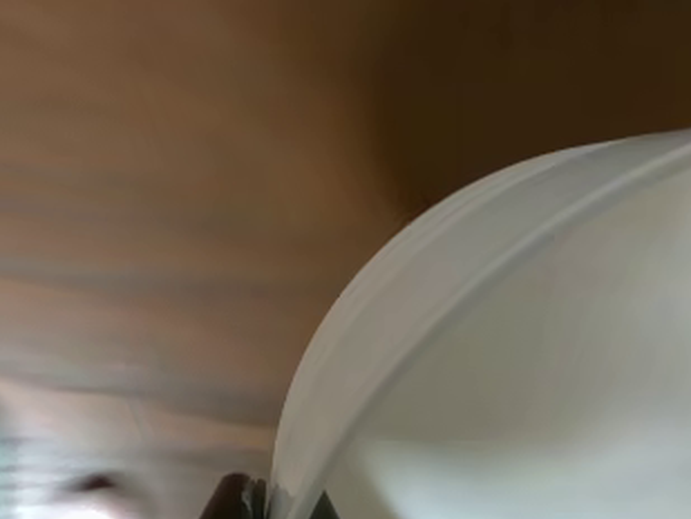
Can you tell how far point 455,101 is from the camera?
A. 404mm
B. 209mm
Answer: B
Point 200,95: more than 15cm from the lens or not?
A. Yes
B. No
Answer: A
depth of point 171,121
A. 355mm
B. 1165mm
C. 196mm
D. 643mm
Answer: C
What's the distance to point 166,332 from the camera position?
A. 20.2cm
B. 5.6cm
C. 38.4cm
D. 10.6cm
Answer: A
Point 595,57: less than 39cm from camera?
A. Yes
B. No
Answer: A
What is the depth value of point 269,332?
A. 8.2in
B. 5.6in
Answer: A
